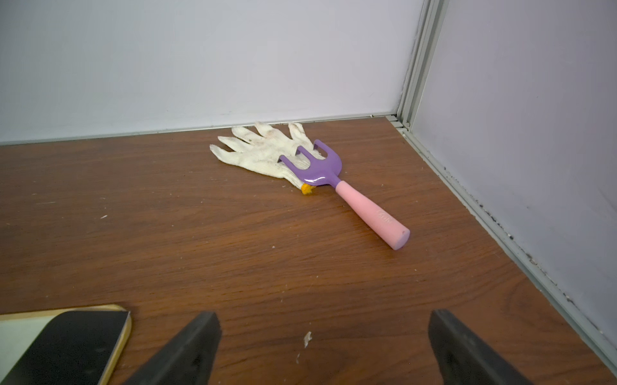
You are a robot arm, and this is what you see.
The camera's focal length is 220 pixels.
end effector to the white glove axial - 29.0 cm
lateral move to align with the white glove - Left by 10.2 cm
